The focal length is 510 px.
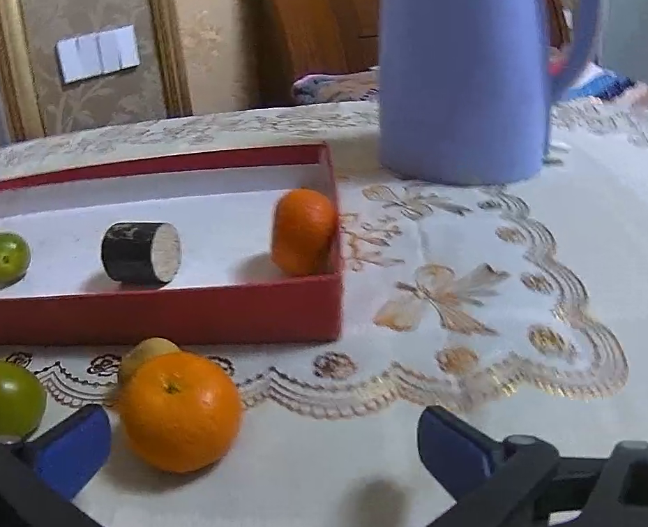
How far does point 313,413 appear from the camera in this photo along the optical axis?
0.197m

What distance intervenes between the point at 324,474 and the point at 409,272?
143 mm

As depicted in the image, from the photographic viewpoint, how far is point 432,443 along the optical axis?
4.81 inches

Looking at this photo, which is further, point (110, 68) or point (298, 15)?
point (298, 15)

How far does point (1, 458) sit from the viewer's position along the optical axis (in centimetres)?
7.3

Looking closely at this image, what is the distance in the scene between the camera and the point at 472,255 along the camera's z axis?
0.298 m

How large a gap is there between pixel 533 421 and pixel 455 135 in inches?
10.25

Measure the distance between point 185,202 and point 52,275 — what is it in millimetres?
119

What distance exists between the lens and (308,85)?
1.186 meters

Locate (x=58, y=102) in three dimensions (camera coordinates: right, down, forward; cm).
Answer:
(-53.7, -34.1, 93.8)

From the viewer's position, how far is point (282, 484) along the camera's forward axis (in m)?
0.168

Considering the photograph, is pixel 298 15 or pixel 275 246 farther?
pixel 298 15

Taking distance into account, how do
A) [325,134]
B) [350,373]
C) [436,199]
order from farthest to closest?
1. [325,134]
2. [436,199]
3. [350,373]

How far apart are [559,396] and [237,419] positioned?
0.129 meters

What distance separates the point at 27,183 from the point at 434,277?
34.1cm

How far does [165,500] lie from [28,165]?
54.1cm

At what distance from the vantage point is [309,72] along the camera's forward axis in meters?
1.228

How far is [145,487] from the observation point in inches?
6.53

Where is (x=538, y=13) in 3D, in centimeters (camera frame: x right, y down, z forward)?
(17.9, -20.2, 36.3)

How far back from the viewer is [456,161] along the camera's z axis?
396mm

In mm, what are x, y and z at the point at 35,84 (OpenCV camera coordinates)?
(-569, -370, 889)

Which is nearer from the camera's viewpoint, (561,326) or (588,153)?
(561,326)

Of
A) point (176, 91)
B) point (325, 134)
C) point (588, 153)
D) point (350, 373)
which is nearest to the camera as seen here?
point (350, 373)
